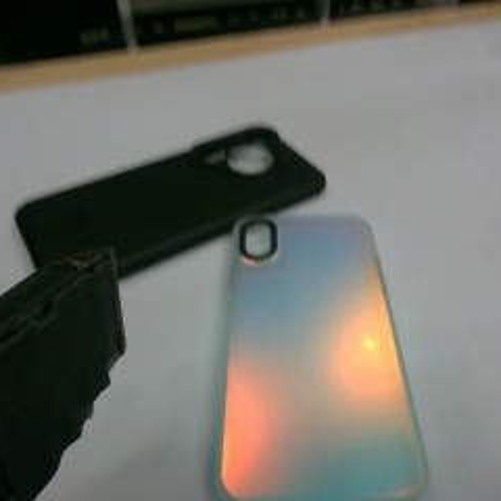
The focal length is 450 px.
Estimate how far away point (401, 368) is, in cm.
19.2
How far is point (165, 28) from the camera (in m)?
1.915
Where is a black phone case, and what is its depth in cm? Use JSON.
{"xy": [159, 207], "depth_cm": 24.4}
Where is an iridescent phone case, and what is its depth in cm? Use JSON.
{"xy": [320, 437], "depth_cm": 17.0}
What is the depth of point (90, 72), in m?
0.409
